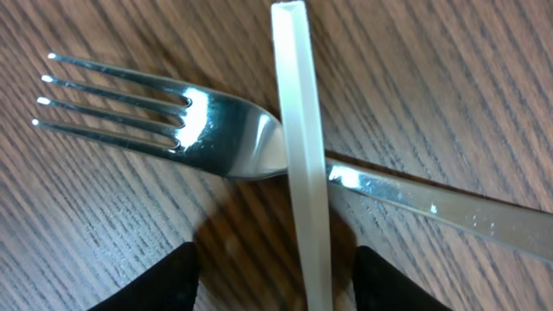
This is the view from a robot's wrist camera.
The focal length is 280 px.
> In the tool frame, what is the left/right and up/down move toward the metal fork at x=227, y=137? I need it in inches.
0.6 inches left and 1.5 inches up
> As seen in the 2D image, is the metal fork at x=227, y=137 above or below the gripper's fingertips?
above
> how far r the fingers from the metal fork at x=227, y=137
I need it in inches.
1.7 inches
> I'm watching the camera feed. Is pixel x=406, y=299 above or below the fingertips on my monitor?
below
